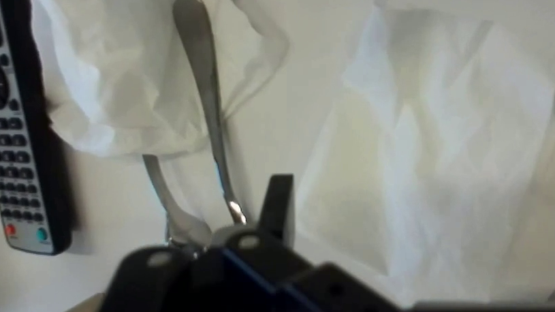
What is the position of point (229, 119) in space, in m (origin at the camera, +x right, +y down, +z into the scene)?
(-0.023, -0.018, 0.244)

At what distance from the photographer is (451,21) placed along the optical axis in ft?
0.587

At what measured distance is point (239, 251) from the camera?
11.4cm

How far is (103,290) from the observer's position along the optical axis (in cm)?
33.3

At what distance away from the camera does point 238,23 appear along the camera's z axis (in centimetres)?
21.9

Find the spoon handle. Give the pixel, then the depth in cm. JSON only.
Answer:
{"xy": [204, 52], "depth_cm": 23.7}

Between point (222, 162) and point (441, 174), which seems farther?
point (222, 162)

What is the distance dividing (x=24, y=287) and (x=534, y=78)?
36.5 cm

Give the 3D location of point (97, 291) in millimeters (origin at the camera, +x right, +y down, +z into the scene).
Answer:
(-113, 86, 337)

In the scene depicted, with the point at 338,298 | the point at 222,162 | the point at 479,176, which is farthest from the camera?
the point at 222,162

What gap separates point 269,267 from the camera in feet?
0.351

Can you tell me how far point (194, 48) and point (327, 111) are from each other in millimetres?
73

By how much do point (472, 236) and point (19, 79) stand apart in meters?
0.250

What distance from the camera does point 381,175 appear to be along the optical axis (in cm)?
19.7

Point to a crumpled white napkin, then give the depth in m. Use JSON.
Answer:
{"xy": [460, 114], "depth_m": 0.175}

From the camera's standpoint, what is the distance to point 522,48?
0.550 feet

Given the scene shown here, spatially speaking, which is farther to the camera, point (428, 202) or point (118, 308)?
point (428, 202)

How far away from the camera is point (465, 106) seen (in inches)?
6.86

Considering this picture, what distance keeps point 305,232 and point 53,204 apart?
0.552ft
